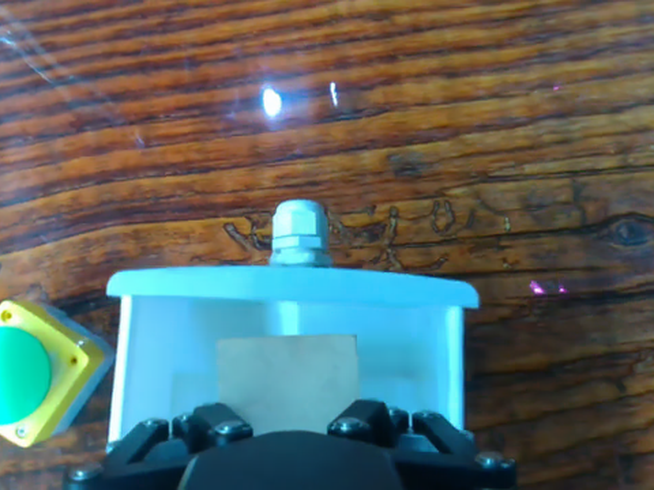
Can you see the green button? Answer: Yep
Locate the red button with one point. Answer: Not in this picture
